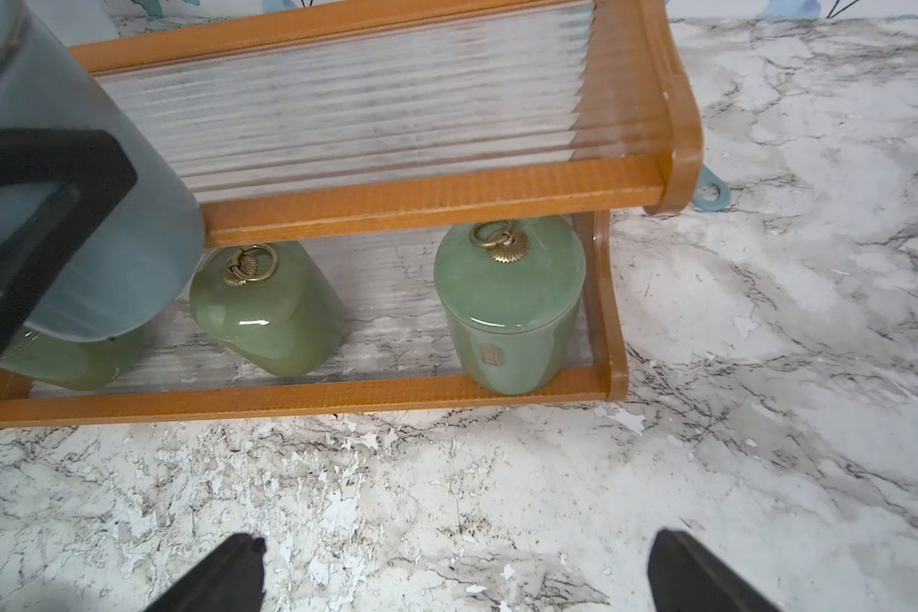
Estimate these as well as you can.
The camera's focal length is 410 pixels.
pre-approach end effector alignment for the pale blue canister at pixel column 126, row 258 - 11.1 centimeters left, then 4.3 centimeters up
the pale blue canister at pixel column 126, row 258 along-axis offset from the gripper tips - 7.3 centimeters
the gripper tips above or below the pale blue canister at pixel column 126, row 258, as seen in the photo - below
